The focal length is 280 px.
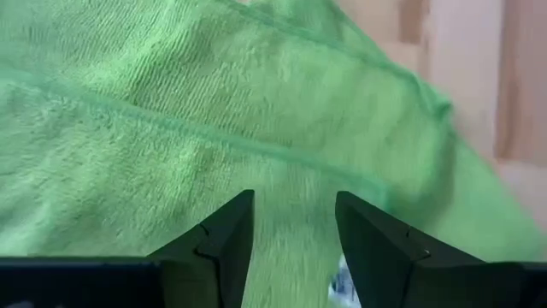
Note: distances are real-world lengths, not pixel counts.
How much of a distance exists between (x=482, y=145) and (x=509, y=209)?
1.33 inches

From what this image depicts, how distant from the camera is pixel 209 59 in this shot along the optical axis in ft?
0.482

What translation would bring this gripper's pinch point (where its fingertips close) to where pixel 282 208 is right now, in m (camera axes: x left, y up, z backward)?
(0.007, -0.006, -0.025)

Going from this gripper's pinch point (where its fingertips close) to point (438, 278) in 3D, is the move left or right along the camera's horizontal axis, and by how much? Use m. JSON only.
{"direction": "right", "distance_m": 0.020}

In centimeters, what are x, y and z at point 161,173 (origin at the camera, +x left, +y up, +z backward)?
(5.7, -0.8, -13.7)

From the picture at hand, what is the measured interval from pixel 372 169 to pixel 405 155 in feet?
0.062

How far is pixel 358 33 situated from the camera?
150 millimetres

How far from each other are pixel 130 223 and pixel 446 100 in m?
0.172

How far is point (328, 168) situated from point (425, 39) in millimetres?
89

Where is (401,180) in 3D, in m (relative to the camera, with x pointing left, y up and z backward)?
(-0.062, -0.012, -0.137)

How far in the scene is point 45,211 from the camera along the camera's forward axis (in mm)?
133

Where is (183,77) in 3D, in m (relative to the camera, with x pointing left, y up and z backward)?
(0.048, 0.041, -0.145)

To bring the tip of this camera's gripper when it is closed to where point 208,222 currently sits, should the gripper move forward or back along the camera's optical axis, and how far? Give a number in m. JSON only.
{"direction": "back", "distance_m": 0.033}

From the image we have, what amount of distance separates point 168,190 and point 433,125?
5.45 inches

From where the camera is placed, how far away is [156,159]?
0.139 meters

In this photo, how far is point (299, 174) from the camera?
138mm

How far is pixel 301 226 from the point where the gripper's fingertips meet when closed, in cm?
2.9

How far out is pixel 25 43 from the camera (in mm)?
147

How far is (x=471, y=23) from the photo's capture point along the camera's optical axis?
15.1cm

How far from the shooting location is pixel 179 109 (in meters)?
0.143

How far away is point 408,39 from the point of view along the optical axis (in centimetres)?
14.9
